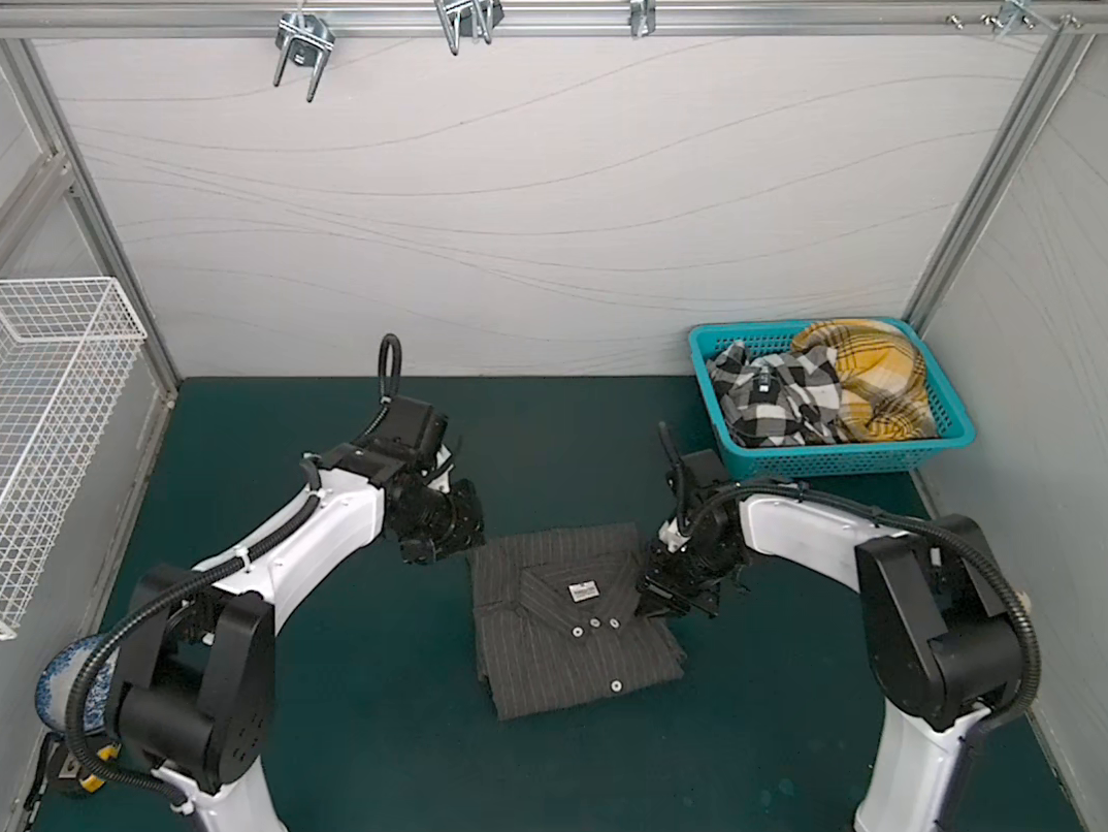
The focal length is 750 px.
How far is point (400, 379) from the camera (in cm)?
77.3
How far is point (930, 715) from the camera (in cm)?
52.6
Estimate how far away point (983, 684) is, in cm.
52.6
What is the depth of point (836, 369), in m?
1.12
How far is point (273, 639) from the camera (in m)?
0.49
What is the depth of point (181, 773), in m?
0.52
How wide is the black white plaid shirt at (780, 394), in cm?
18.4
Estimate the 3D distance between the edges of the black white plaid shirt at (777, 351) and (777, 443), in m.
0.16
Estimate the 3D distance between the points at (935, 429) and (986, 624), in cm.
62.3
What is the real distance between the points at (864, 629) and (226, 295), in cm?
97.6
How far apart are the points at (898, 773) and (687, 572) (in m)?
0.29
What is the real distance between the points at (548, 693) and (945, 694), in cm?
44.6
